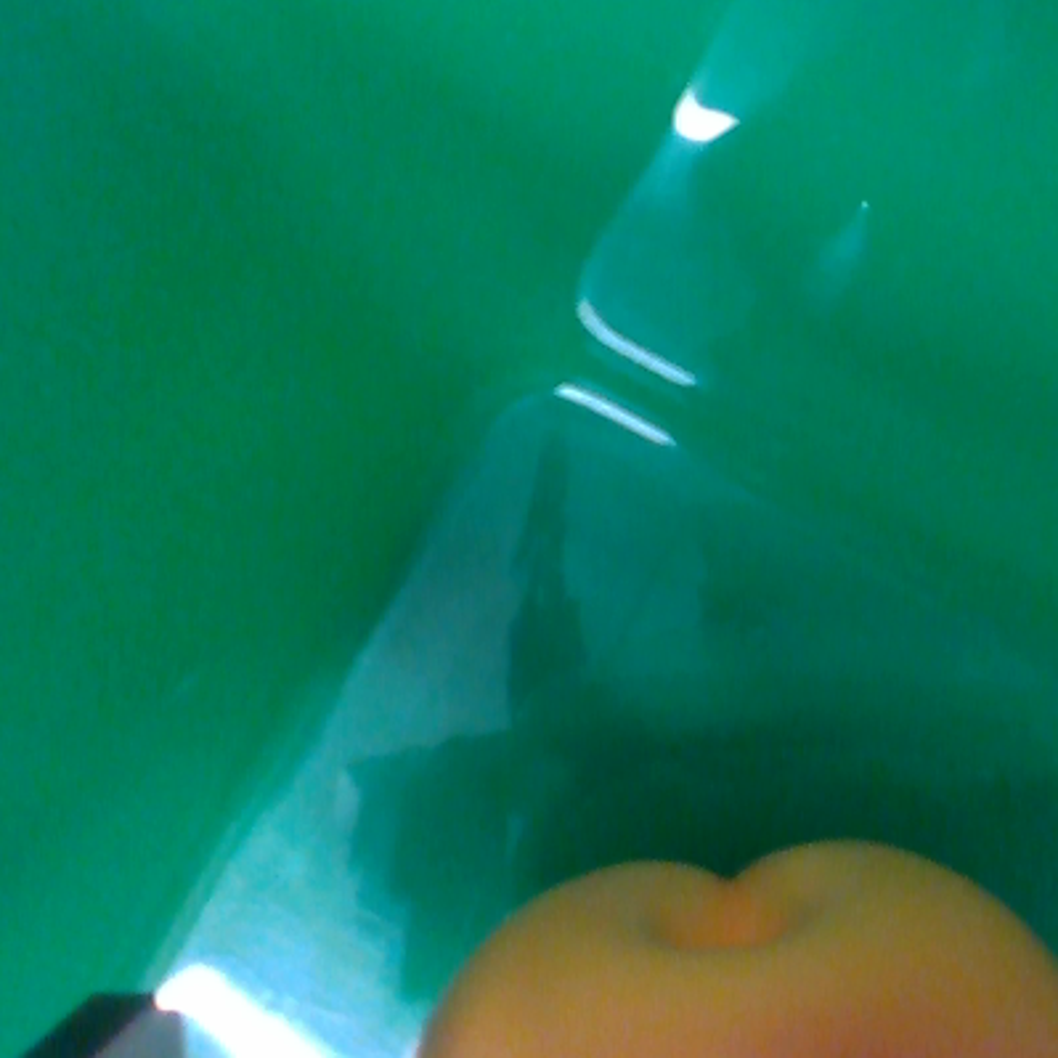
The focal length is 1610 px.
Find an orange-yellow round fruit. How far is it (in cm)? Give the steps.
Location: (754, 953)
Edge pixels: (481, 949), (1043, 949)
Span in pixels = 1043 - 481 = 562 px
Physical span ≈ 4.8 cm
Distance from the camera = focal length · physical span / span in pixels = 1610 · 4.8 / 562 = 13.8 cm
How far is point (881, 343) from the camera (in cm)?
17.1
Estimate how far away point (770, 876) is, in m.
0.15
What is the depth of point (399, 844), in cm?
17.1
